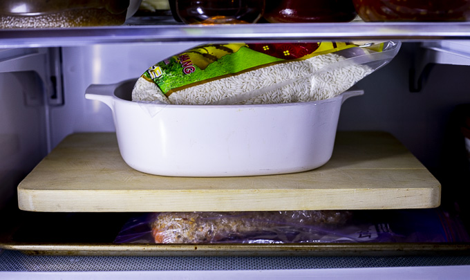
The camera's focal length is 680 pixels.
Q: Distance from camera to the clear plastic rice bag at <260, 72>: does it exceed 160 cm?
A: No.
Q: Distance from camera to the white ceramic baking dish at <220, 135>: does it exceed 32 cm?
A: Yes.
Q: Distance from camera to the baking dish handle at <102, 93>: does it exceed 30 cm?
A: Yes.
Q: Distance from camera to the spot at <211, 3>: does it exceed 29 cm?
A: Yes.
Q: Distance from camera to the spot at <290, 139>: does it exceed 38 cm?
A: Yes.
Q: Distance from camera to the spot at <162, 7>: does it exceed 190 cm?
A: No.
